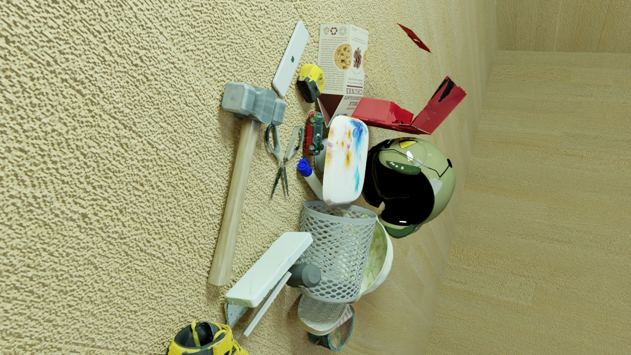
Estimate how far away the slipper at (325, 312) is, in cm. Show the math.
Edges: (297, 314), (352, 314)
Real size across the line of sight ≈ 13.1 cm
Size in pixels = 352 - 297 = 55 px
Focal length ≈ 450 px
Distance from the camera = focal length * real size / size in pixels = 450 * 13.1 / 55 = 107.2 cm
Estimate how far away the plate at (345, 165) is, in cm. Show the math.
Edges: (349, 116), (341, 204)
Real size across the line of sight ≈ 18.8 cm
Size in pixels = sqrt((349 - 341)^2 + (204 - 116)^2) = 88 px
Distance from the camera = focal length * real size / size in pixels = 450 * 18.8 / 88 = 96.1 cm
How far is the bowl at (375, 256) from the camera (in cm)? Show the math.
Edges: (377, 219), (351, 303)
Real size across the line of sight ≈ 20.6 cm
Size in pixels = sqrt((377 - 351)^2 + (303 - 219)^2) = 88 px
Distance from the camera = focal length * real size / size in pixels = 450 * 20.6 / 88 = 105.3 cm
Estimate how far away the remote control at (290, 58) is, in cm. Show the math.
Edges: (304, 25), (276, 92)
Real size across the line of sight ≈ 13.2 cm
Size in pixels = sqrt((304 - 276)^2 + (92 - 25)^2) = 73 px
Distance from the camera = focal length * real size / size in pixels = 450 * 13.2 / 73 = 81.4 cm
